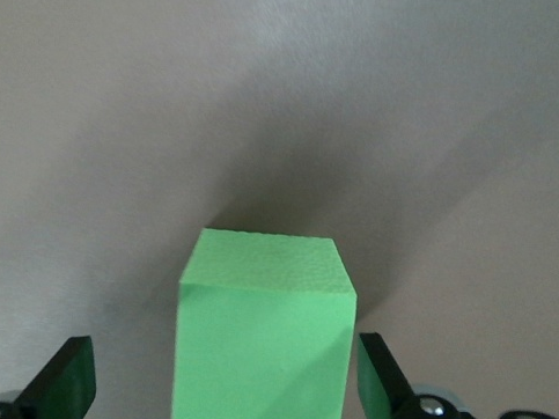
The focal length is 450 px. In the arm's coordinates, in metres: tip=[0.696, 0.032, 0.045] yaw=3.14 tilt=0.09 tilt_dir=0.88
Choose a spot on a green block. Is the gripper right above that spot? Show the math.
Green block: pixel (267, 302)
Where the gripper would land: (226, 340)
Error right in the image ≈ 0.016 m
Error up in the image ≈ 0.016 m
Image right, in the arm's axes = (cos(yaw), sin(yaw)) = (cos(3.14), sin(3.14)) = (-1.000, 0.002)
Image up, in the arm's axes = (-sin(yaw), cos(yaw)) = (-0.002, -1.000)
Move = error right * image right + error up * image up = 0.016 * (-1.000, 0.002) + 0.016 * (-0.002, -1.000) = (-0.016, -0.016) m
Goal = tip + move = (0.696, 0.032) + (-0.016, -0.016) = (0.680, 0.016) m
Distance to move = sqrt((-0.016)^2 + (-0.016)^2) = 0.023 m
Lined up (within 0.02 m)? 0.023 >= 0.02, so no
